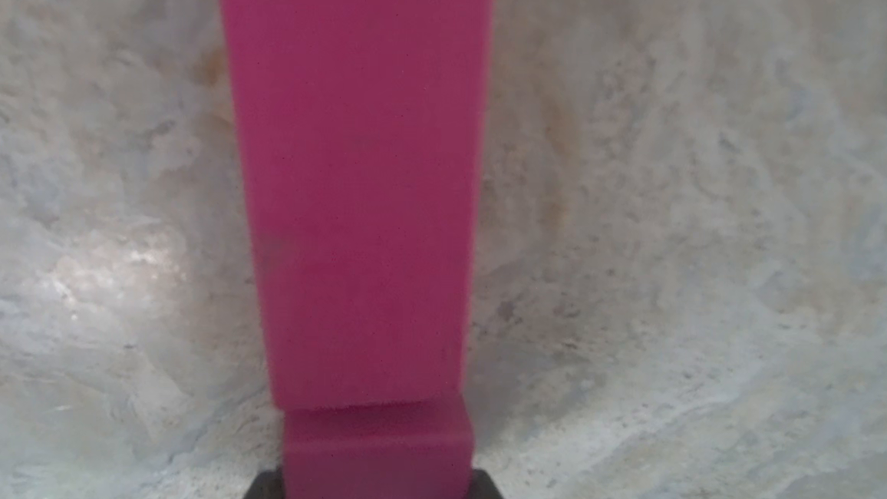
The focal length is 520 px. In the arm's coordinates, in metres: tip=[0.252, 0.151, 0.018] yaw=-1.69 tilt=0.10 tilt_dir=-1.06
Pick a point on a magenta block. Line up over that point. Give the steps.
Magenta block: pixel (379, 466)
Spot straight below the gripper: (375, 487)
Offset right in the picture ≈ -0.001 m
Offset up in the picture ≈ 0.015 m
Picture right, in the arm's axes = (cos(yaw), sin(yaw)) = (cos(-1.69), sin(-1.69)) = (-0.119, -0.993)
Picture up, in the arm's axes = (-sin(yaw), cos(yaw)) = (0.993, -0.119)
Move = offset right · picture right + offset up · picture up = -0.001 · (-0.119, -0.993) + 0.015 · (0.993, -0.119) = (0.015, -0.001) m
New position = tip + move = (0.252, 0.151) + (0.015, -0.001) = (0.267, 0.150) m
Length of the move = √(0.015² + (-0.001)²) = 0.015 m
Lined up before the move (within 0.02 m)? 0.015 < 0.02, so yes
